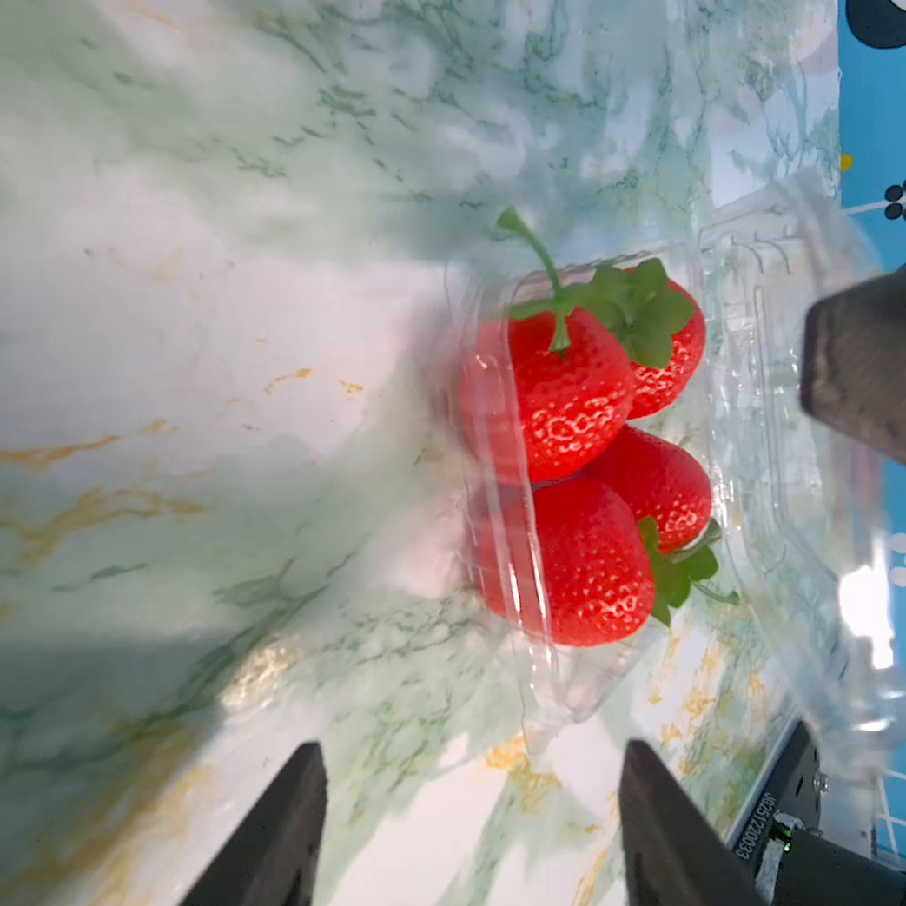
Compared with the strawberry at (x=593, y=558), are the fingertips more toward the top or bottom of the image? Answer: The fingertips are closer to the bottom edge than the strawberry at (x=593, y=558).
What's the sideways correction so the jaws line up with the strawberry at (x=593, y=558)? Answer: Probably 1.3in to the right.
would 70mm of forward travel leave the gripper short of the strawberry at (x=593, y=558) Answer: no
